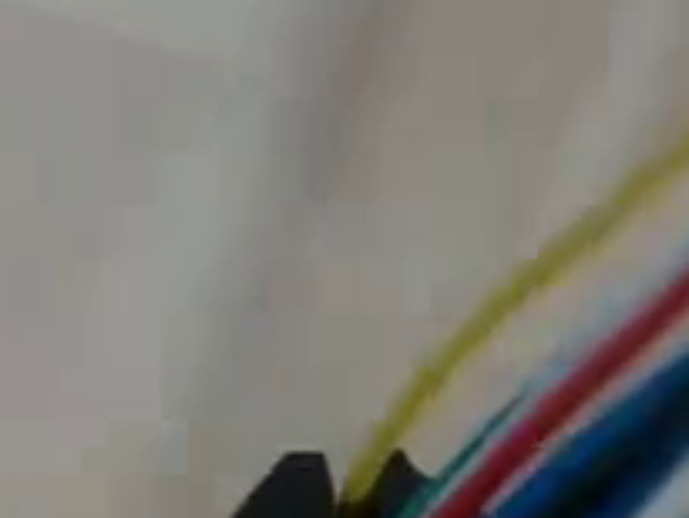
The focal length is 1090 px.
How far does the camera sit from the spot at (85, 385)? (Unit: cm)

14 cm

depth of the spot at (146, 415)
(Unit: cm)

14 cm

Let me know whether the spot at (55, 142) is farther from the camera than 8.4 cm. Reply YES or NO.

YES

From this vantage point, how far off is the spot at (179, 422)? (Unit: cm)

14 cm

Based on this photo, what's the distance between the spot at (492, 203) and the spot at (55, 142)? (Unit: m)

0.06 m

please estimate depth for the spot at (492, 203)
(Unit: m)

0.15 m

